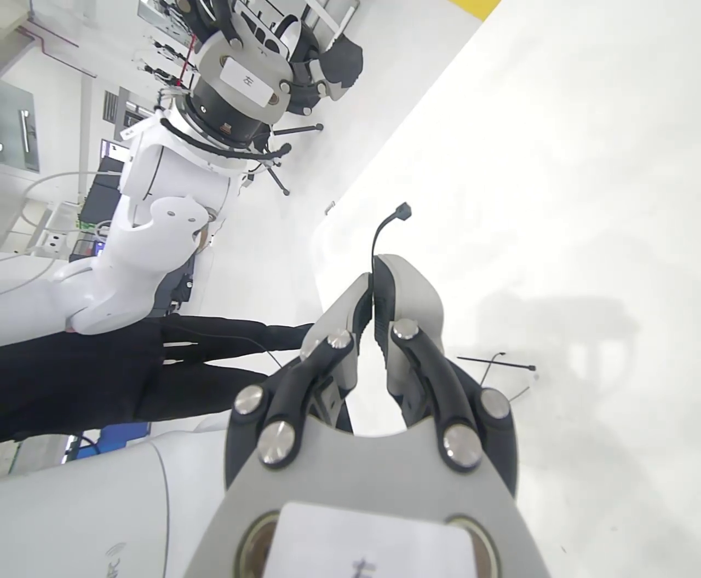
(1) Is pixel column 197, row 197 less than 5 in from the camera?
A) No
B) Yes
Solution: A
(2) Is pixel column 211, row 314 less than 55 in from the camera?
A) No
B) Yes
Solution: A
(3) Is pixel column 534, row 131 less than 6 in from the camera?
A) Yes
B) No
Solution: B
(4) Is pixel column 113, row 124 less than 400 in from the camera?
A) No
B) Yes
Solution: B
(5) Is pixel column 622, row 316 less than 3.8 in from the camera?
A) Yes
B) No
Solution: B
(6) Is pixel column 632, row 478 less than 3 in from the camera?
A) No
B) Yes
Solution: A
